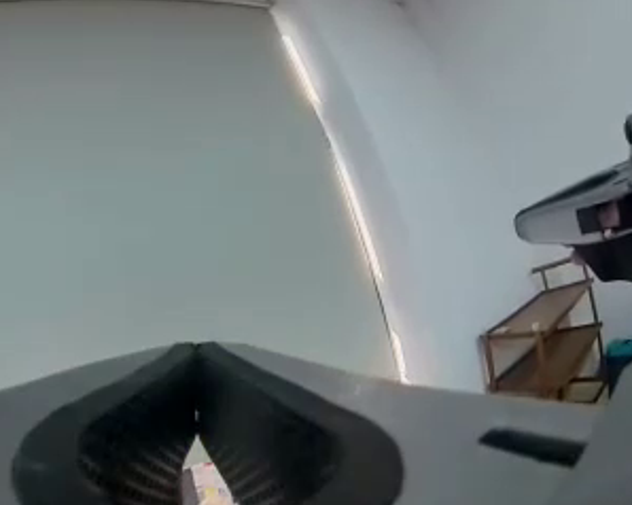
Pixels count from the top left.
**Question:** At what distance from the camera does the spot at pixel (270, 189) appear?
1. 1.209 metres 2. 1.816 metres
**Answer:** 1

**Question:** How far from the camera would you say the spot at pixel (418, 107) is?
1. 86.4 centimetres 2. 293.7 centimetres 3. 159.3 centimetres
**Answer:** 3

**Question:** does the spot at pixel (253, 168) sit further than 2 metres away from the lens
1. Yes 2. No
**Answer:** 2

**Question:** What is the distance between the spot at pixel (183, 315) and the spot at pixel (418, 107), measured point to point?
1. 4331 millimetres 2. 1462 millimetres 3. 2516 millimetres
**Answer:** 2

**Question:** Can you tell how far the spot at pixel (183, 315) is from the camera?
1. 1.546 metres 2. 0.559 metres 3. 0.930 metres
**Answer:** 3

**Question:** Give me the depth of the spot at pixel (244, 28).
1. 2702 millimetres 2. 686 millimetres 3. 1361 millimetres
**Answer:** 3

